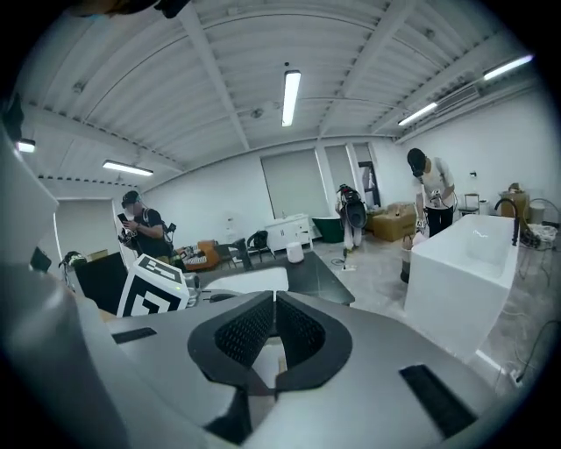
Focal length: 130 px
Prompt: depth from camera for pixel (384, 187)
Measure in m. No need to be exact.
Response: 3.44 m

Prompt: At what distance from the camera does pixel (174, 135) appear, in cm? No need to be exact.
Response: 181 cm

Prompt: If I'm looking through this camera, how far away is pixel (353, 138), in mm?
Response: 3301 mm

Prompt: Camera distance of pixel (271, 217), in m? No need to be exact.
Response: 3.42 m

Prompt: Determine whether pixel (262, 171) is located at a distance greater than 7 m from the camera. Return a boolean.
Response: false

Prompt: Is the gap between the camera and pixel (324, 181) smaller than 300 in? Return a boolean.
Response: true

